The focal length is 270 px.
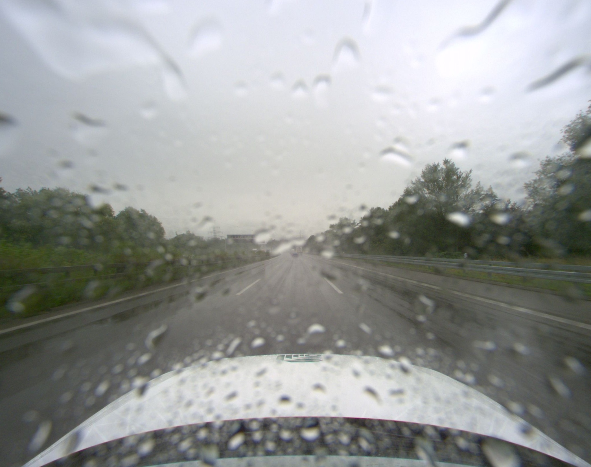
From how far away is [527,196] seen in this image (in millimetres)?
23165

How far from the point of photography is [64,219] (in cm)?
4517

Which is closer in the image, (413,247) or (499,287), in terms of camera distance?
(499,287)

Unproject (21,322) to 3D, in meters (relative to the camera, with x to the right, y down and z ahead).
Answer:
(-6.29, 2.03, 6.17)

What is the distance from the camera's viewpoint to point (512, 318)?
19.4 feet

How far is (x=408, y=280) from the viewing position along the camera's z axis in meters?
13.5

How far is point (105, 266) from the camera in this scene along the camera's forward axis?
10.8 metres

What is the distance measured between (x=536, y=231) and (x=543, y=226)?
115cm

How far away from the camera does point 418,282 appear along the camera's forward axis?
12.3 m

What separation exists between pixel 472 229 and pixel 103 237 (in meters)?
59.8

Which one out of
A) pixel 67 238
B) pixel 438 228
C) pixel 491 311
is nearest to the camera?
pixel 491 311

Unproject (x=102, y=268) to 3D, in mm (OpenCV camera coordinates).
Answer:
(-7567, 1406, 10669)

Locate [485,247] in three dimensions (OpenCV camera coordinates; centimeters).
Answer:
(2180, 169, 3136)

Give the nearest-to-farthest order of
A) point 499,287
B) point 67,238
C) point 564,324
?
point 564,324, point 499,287, point 67,238

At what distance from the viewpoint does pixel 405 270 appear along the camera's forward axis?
19.2 meters

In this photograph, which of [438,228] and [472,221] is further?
[438,228]

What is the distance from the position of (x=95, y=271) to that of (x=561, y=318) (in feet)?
46.1

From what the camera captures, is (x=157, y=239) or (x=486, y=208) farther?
(x=157, y=239)

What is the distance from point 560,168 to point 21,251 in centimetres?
3123

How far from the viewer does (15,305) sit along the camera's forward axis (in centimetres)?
702

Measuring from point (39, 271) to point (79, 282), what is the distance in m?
1.30

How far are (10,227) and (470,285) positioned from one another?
61.1 meters

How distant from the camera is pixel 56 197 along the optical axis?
150ft
